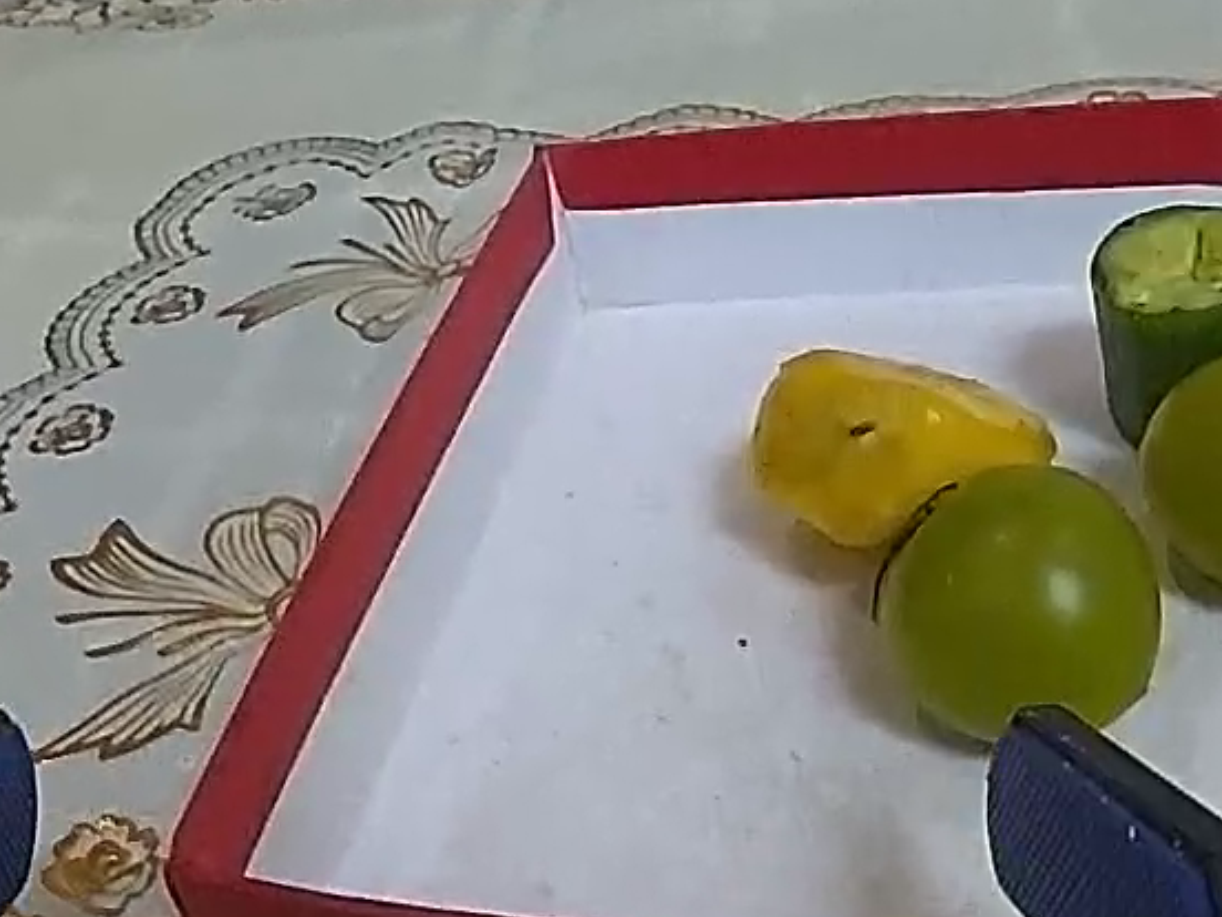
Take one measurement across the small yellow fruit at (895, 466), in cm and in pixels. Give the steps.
Real size ≈ 2.6 cm
Endpoints: (873, 547), (923, 368)
Size in the image = sqrt((923 - 873)^2 + (547 - 368)^2) = 186 px
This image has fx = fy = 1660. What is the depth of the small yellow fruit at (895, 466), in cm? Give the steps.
Distance from the camera = focal length * real size / size in the image = 1660 * 2.6 / 186 = 23.2 cm
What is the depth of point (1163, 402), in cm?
21.3
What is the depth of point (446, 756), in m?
0.223
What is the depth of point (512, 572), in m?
0.257
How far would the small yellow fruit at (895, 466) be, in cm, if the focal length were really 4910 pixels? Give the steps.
Distance from the camera = focal length * real size / size in the image = 4910 * 2.6 / 186 = 68.6 cm
